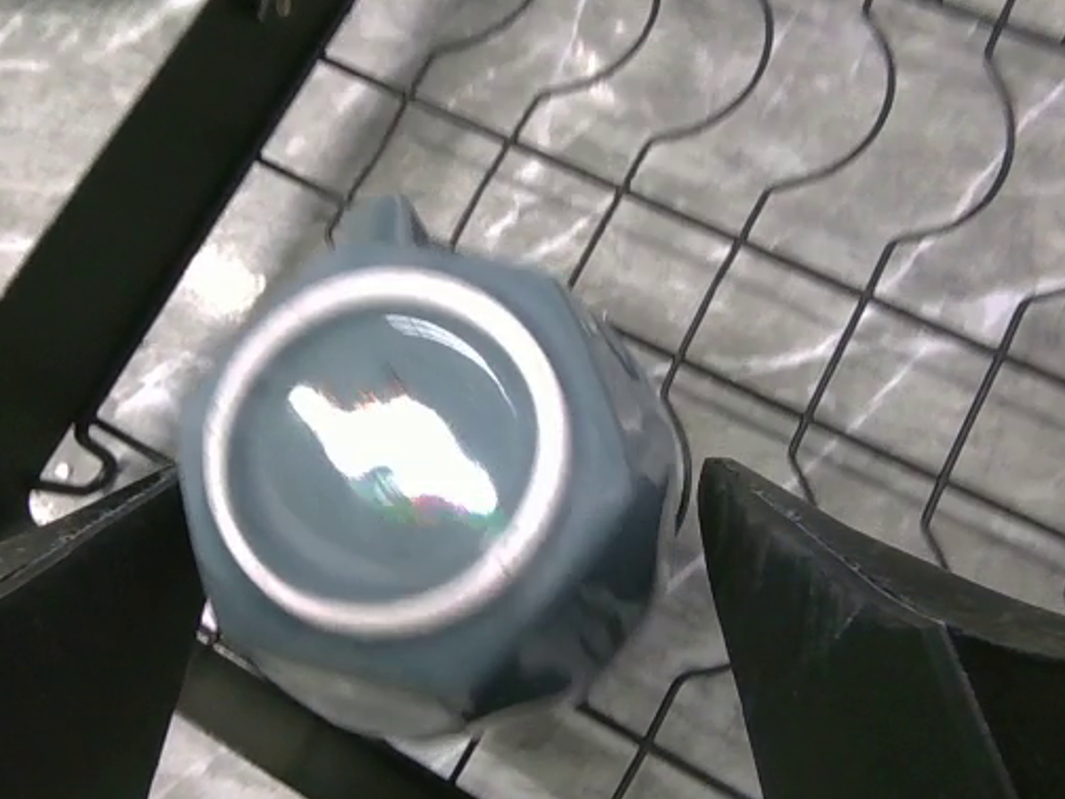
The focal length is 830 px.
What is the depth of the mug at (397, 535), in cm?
11.6
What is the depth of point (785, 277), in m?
0.24
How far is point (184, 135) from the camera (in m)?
0.22
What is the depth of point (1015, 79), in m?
0.25
